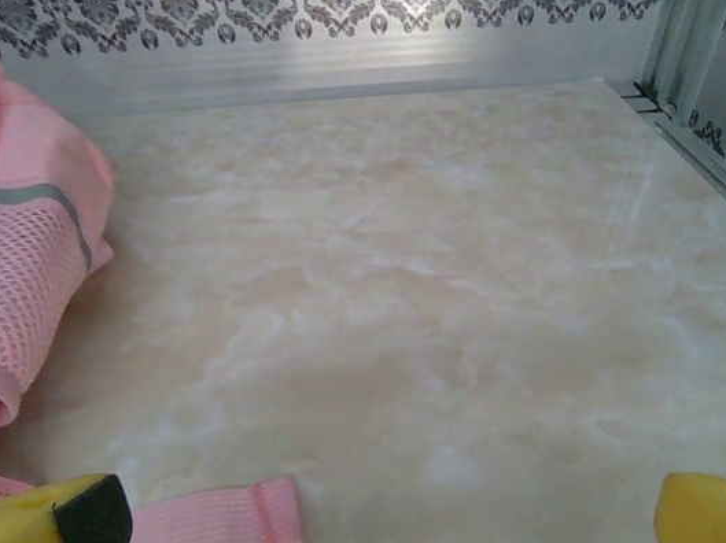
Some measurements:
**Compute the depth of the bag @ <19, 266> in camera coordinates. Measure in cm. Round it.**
20 cm

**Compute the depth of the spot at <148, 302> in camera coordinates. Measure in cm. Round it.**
26 cm

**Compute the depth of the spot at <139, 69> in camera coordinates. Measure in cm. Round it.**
45 cm

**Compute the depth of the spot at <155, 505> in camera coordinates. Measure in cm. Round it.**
18 cm

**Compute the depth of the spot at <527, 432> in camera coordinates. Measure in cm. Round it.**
19 cm

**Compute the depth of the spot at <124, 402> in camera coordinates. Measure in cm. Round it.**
22 cm

